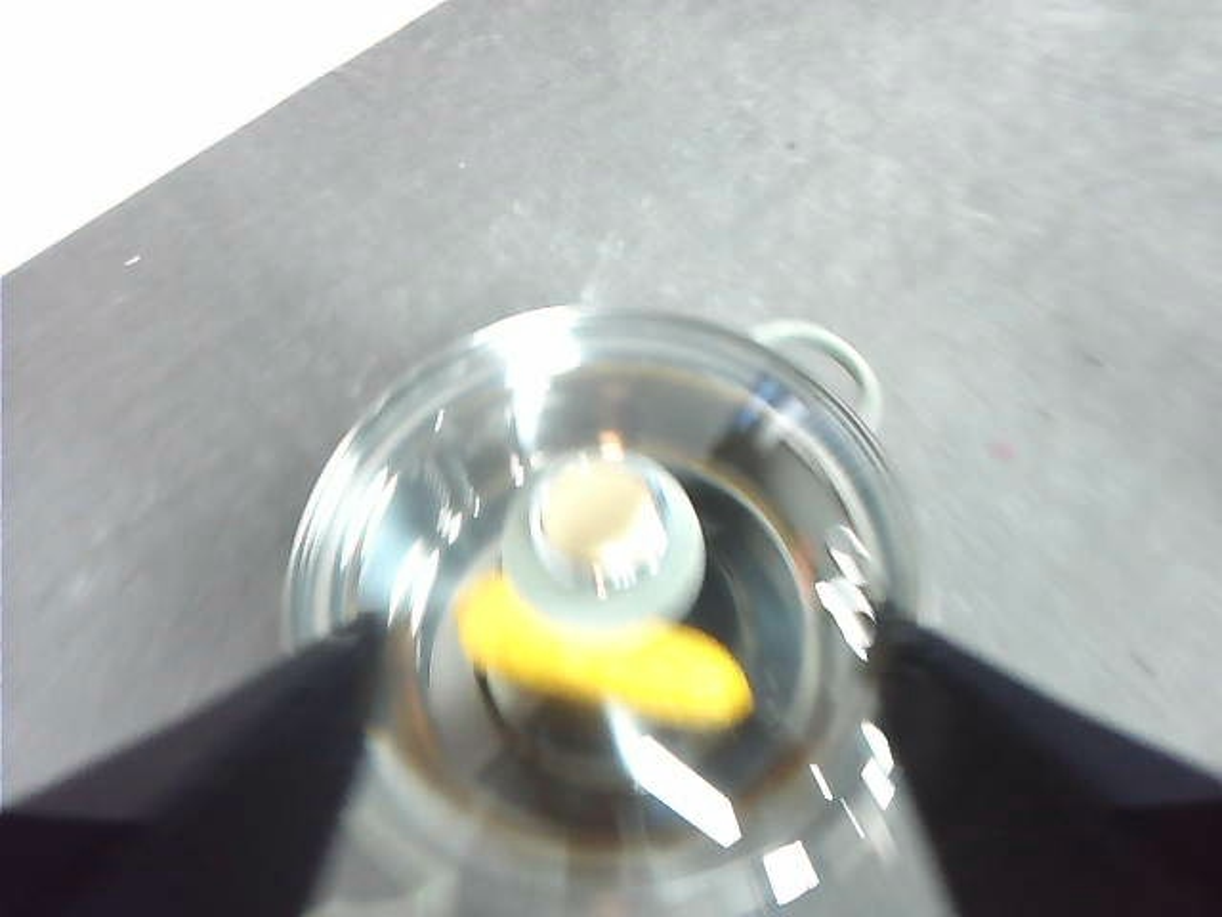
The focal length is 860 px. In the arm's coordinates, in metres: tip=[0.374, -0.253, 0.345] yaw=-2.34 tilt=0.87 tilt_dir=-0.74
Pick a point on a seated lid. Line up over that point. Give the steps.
Seated lid: pixel (602, 614)
Going straight down, the gripper lands at: (655, 867)
Gap right in the picture ≈ -0.015 m
Gap up in the picture ≈ 0.064 m
Picture right, in the arm's axes = (cos(yaw), sin(yaw)) = (cos(-2.34), sin(-2.34)) = (-0.696, -0.718)
Picture up, in the arm's axes = (-sin(yaw), cos(yaw)) = (0.718, -0.696)
Move = gap right · picture right + gap up · picture up = -0.015 · (-0.696, -0.718) + 0.064 · (0.718, -0.696) = (0.056, -0.034) m
Goal = tip + move = (0.374, -0.253) + (0.056, -0.034) = (0.430, -0.287) m
Length of the move = √(0.056² + (-0.034)²) = 0.066 m
Lined up before moving (within 0.02 m)? 0.066 ≥ 0.02, so no
